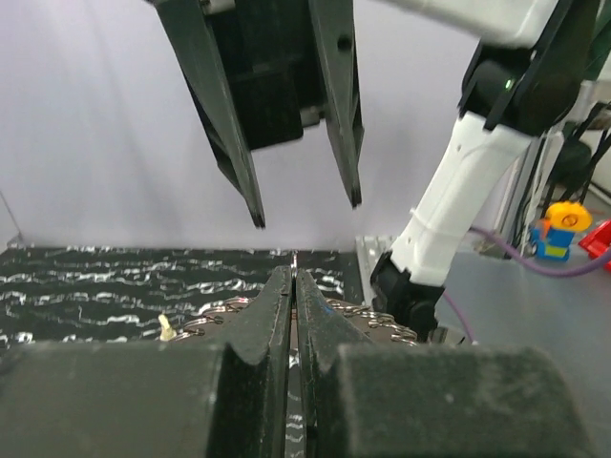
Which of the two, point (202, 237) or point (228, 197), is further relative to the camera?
point (202, 237)

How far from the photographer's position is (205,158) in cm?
69.9

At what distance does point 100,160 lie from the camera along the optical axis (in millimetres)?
716

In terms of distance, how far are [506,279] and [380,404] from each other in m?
0.76

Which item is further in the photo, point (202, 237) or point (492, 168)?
point (202, 237)

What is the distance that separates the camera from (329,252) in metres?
0.76

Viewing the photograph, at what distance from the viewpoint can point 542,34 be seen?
316mm

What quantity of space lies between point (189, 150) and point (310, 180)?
0.23 meters

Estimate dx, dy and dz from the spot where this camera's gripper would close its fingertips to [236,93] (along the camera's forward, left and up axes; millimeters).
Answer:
(73, 35, 101)

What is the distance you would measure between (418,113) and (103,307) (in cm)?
63.2

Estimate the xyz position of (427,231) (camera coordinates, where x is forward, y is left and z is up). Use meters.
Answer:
(0.427, -0.147, 0.001)

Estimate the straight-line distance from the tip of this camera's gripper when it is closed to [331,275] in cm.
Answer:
55.6

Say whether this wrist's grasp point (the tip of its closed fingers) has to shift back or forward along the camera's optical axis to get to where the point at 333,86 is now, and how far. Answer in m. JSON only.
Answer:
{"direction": "forward", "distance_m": 0.042}

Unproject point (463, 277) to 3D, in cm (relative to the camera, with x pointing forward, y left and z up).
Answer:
(68.8, -30.5, -8.3)

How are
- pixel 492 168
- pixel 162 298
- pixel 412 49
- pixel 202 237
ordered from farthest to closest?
pixel 202 237 > pixel 162 298 > pixel 412 49 > pixel 492 168

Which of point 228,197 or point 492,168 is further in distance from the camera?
point 228,197

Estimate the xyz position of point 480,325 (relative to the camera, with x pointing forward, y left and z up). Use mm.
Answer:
(585, -287, -148)

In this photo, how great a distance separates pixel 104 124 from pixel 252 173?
1.986 feet

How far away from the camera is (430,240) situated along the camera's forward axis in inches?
16.85

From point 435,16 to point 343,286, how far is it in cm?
45.7

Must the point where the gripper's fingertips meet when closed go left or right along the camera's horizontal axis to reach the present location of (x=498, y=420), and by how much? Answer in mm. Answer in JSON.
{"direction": "right", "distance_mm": 18}

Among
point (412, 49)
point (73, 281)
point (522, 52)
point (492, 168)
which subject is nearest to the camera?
point (522, 52)

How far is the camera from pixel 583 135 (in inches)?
58.07

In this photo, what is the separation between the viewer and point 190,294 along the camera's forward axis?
2.139 ft

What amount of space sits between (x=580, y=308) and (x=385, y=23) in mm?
562

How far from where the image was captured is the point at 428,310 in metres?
0.46

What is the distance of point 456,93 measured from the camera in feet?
2.04
